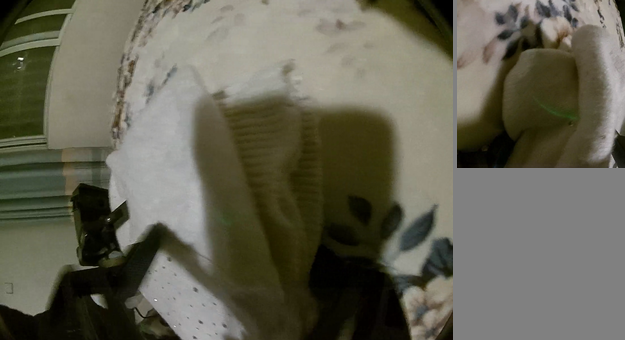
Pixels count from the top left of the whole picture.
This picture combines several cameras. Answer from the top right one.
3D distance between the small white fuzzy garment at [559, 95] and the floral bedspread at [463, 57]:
7.1 cm.
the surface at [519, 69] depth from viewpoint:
8.3 cm.
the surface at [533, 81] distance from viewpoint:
8.3 cm.
